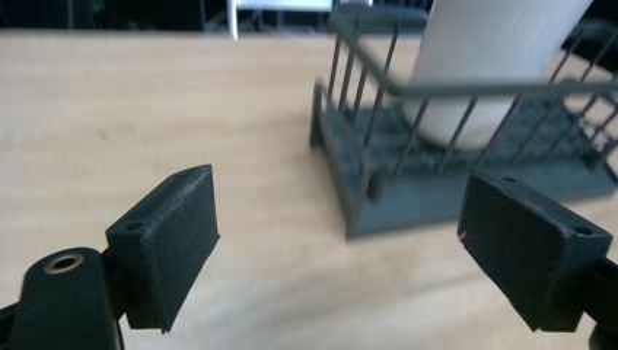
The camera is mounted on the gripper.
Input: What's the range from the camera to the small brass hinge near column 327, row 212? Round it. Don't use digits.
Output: Not in this picture
Input: What depth would a depth sensor at the camera report for pixel column 110, row 25? Round it. Don't use digits.
Output: Fifty-nine inches
Input: Need to know the nearer one: the basket near column 379, row 197 or pixel column 166, row 107.
Output: The basket near column 379, row 197
